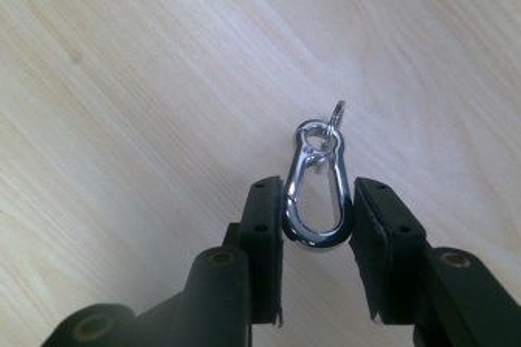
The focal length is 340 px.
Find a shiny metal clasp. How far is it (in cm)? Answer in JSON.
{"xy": [309, 157], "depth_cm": 12.5}
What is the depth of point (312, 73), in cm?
15.3
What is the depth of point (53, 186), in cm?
15.5
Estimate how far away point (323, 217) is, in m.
0.155
